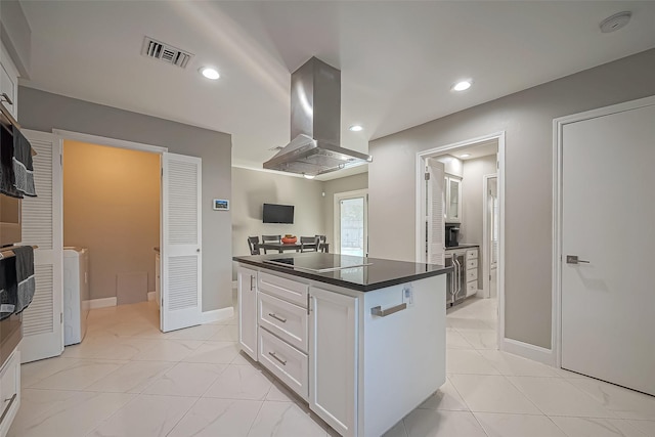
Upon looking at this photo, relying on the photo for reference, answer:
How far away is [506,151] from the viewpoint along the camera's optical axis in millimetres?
2654

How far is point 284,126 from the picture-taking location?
3.49m

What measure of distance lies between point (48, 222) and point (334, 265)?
106 inches

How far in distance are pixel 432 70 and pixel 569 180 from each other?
4.79ft

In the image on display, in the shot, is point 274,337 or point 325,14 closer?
point 325,14

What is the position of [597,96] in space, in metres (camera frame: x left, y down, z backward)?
(-2.14, -0.96, -2.17)

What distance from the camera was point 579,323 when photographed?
2211 millimetres

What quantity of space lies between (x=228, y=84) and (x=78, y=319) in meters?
2.80

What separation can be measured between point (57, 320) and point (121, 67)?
236 cm

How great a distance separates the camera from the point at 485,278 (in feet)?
15.0

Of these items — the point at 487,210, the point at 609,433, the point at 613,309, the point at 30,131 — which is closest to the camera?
the point at 609,433

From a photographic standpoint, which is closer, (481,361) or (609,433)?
(609,433)

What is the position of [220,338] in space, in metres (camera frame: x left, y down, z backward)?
(1.15, 1.29, -2.94)

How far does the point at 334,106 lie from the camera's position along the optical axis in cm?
220

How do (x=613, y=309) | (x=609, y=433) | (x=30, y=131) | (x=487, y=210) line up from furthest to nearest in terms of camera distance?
(x=487, y=210)
(x=30, y=131)
(x=613, y=309)
(x=609, y=433)

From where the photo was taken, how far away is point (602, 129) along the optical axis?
213 centimetres

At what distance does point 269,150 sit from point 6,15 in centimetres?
328

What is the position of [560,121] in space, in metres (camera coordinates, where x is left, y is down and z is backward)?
(-1.98, -0.83, -2.32)

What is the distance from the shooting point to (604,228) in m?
2.11

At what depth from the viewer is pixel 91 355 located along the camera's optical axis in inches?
99.6

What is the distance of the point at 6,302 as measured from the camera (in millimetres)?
1412

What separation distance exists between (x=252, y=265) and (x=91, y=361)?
170 cm

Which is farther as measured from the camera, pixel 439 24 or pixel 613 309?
pixel 613 309
